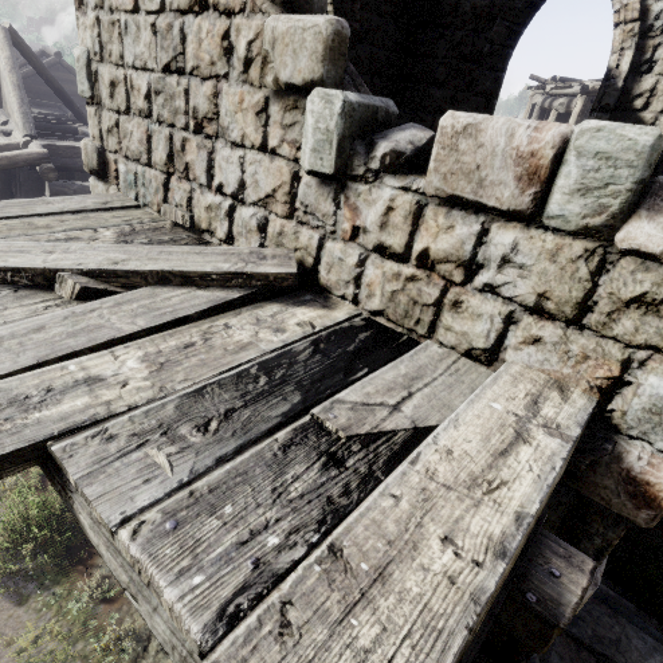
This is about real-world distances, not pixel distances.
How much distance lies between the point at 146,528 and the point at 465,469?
117cm

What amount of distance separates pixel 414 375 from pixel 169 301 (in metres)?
1.52

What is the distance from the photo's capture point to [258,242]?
3525 millimetres

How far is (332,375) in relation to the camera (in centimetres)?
229

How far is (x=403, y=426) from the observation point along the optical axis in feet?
6.46

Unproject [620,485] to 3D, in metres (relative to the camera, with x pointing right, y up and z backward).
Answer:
(1.45, -0.78, -2.20)

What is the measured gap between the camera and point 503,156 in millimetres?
2155

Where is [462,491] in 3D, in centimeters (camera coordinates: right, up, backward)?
(48, -59, -159)

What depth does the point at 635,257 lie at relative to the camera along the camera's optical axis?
1957 mm

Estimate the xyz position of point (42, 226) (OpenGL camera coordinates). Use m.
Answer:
(-2.50, 0.91, -3.65)

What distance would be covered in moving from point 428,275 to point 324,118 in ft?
3.83

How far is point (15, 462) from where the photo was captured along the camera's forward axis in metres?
1.52

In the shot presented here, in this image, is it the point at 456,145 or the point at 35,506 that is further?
the point at 35,506

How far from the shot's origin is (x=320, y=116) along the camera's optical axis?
2.70 meters

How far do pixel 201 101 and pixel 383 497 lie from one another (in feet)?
11.1

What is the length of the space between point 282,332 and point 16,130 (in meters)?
17.5

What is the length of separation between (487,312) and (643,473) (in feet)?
3.50

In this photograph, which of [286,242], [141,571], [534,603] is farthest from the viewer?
[286,242]

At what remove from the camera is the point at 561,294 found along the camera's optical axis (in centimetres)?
219

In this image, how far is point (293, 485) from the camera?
1.59 m

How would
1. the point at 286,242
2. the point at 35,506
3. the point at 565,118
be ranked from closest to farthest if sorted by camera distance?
the point at 286,242, the point at 35,506, the point at 565,118

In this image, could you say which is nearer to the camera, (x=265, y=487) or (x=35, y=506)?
(x=265, y=487)

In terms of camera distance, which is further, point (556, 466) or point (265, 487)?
point (556, 466)
